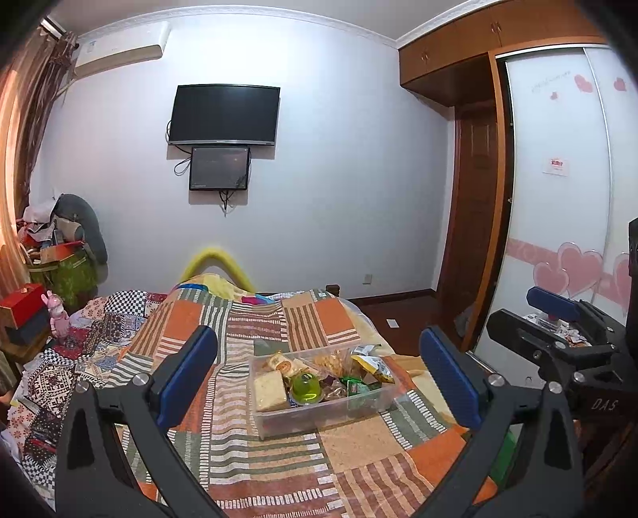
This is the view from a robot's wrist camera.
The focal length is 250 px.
The spot at pixel (221,226) sits 1.56 m from the camera.
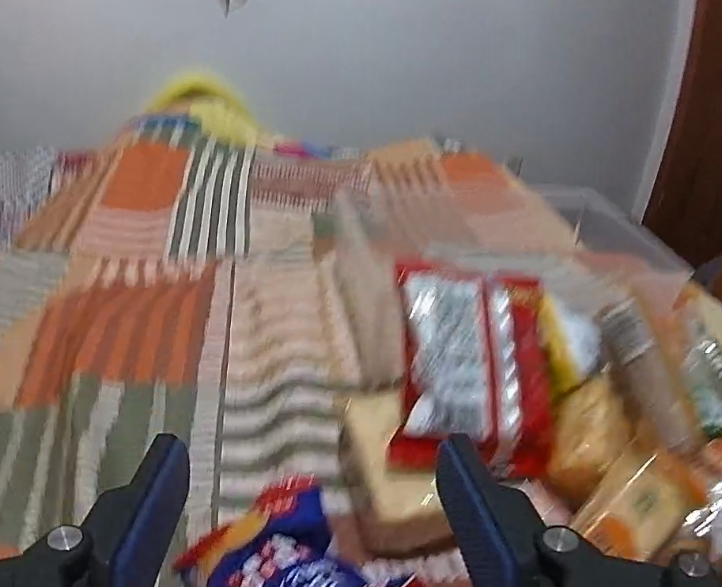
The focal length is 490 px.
The spot at pixel (135,203) sits 0.61 m from the camera.
